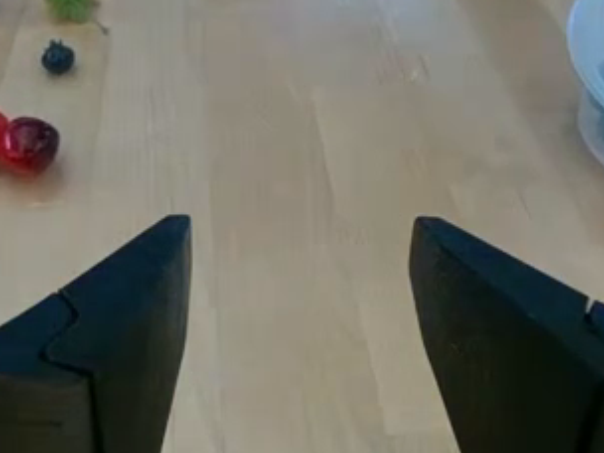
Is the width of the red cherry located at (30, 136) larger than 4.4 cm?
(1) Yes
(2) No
(2) No
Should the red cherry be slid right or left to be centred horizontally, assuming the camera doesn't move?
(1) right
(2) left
(1) right
